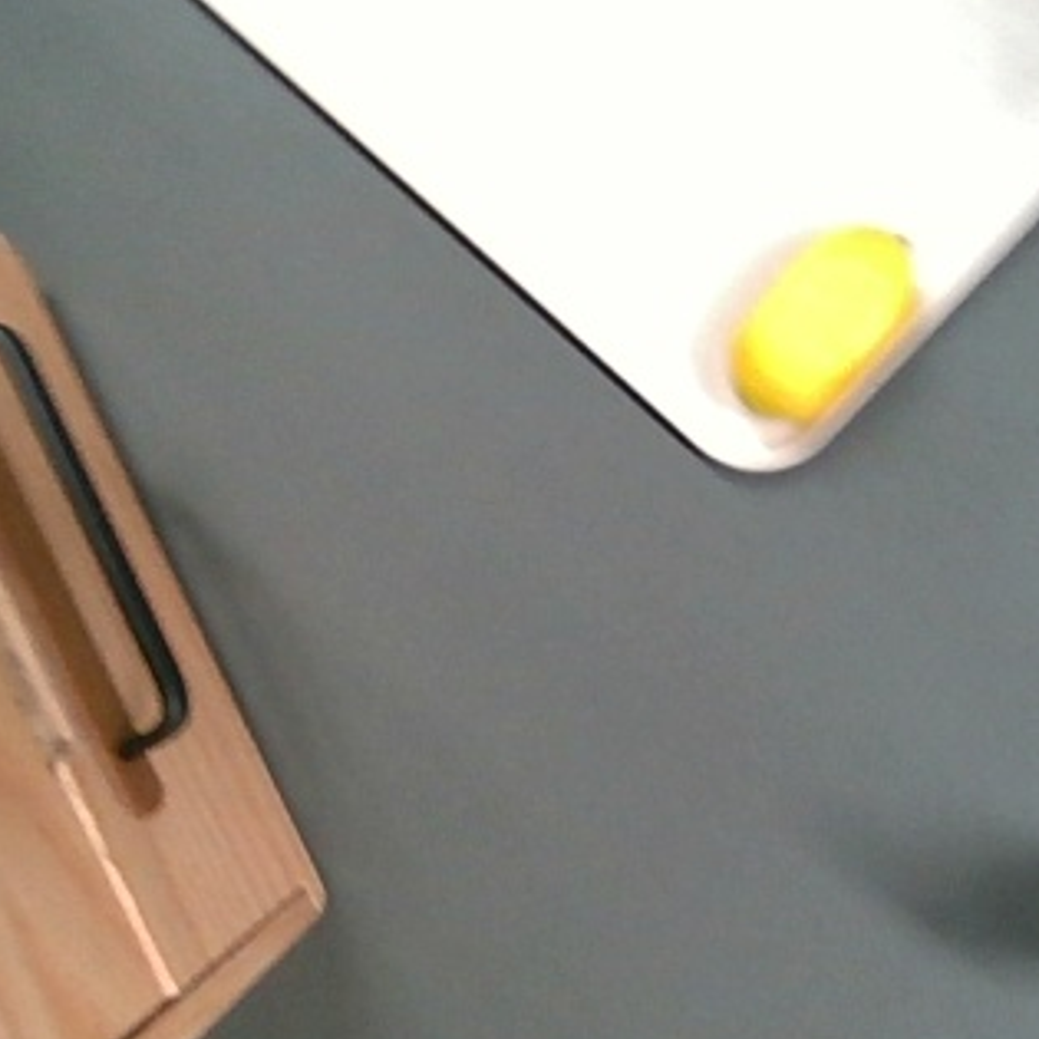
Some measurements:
1. If the camera pans left, will the lemon drift toward the middle of the frame?
no
2. After a vertical flip of this frame, where would the lemon appear: right or left?
right
